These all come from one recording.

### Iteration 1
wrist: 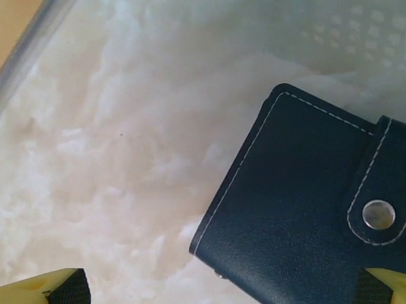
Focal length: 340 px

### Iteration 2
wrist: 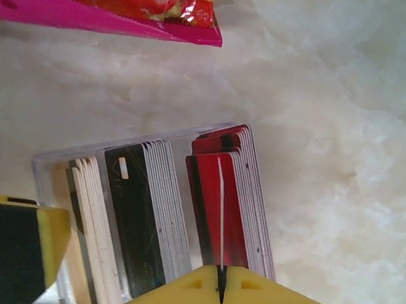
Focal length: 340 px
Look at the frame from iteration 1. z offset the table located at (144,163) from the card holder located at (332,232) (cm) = 5.2
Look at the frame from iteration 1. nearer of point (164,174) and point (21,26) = point (164,174)
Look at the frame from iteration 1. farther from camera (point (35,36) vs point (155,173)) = point (35,36)
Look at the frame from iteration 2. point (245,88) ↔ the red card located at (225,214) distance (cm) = 10.1
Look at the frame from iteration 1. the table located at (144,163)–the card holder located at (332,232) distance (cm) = 9.2
